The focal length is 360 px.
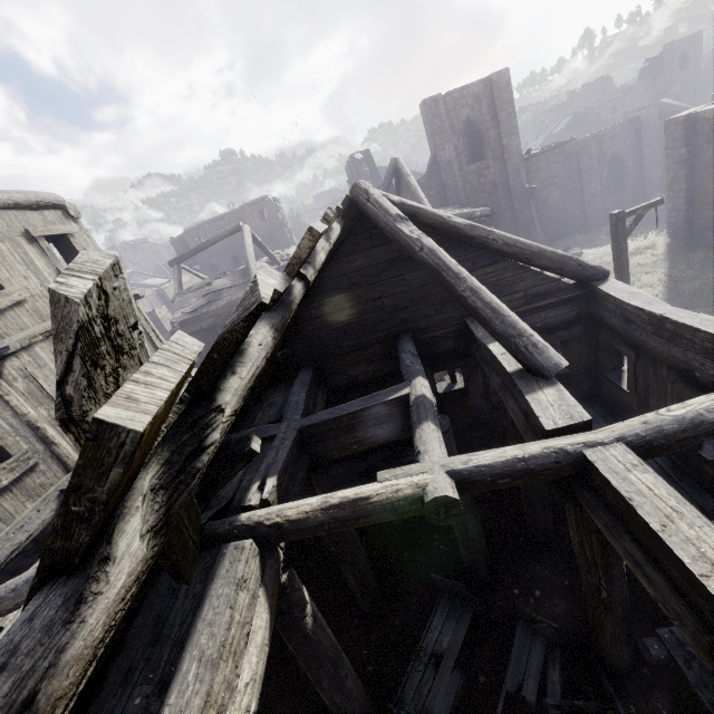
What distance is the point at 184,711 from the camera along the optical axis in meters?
2.65

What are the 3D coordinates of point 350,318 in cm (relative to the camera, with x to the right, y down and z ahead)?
(-14, -85, 793)

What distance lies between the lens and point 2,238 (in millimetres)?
7672

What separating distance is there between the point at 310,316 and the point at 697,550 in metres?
6.82

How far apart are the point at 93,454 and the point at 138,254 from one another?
87.0 m

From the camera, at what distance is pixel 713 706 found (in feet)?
12.6

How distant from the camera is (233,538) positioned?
165 inches

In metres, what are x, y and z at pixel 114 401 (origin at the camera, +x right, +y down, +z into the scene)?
(-0.51, 0.09, 0.75)

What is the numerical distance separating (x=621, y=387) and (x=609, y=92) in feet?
309

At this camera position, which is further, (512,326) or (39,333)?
(39,333)

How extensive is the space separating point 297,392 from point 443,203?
79.3 feet

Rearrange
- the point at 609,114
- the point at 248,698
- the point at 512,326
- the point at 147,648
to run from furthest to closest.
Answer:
the point at 609,114, the point at 512,326, the point at 147,648, the point at 248,698

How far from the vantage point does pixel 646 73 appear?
2840 inches

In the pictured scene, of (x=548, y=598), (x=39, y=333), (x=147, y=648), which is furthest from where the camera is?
(x=39, y=333)

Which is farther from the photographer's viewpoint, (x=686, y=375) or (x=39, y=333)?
(x=39, y=333)

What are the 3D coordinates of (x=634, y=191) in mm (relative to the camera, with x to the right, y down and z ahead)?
(21392, -12783, 27547)

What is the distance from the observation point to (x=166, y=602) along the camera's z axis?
3711 mm

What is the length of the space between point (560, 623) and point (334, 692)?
436 cm

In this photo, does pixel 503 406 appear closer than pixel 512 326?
No

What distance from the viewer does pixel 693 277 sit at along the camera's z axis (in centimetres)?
1571

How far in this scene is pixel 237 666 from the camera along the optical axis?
313cm

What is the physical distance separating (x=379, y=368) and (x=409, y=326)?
46.6 inches

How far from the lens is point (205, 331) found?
18.1 meters
